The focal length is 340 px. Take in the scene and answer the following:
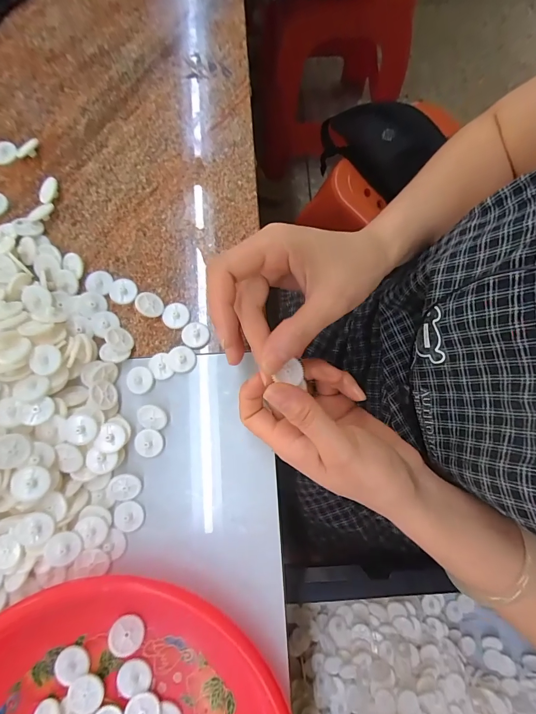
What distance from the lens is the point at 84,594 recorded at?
0.699 ft

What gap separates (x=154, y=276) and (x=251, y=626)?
267mm

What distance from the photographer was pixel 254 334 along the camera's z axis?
0.21 metres

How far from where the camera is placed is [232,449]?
26.3cm

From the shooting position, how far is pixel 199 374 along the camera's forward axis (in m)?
0.27

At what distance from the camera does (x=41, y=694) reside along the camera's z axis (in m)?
0.22

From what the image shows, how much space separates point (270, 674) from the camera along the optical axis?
0.691ft

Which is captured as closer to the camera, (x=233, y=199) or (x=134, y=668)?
(x=134, y=668)

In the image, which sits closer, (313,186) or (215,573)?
(215,573)

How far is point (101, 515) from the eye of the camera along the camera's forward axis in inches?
9.57

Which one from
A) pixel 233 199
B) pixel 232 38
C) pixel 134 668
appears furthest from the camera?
pixel 232 38

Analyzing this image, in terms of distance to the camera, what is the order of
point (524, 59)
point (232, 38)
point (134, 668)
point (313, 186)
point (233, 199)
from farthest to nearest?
point (524, 59) → point (313, 186) → point (232, 38) → point (233, 199) → point (134, 668)

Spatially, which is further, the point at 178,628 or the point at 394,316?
the point at 394,316

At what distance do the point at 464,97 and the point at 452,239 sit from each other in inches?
59.05

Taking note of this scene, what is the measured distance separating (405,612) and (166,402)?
1.253 feet

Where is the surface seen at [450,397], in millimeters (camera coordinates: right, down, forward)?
(126, 28, 235)

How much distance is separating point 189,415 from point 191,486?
0.172 ft

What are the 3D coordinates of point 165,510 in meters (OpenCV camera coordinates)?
(-0.075, 0.113, 0.249)

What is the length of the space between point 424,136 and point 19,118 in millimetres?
549

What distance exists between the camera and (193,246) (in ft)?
0.96

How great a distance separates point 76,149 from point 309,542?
48.6 cm

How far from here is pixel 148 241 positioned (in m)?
0.29

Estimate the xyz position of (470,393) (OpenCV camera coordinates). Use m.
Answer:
(0.132, 0.024, 0.221)
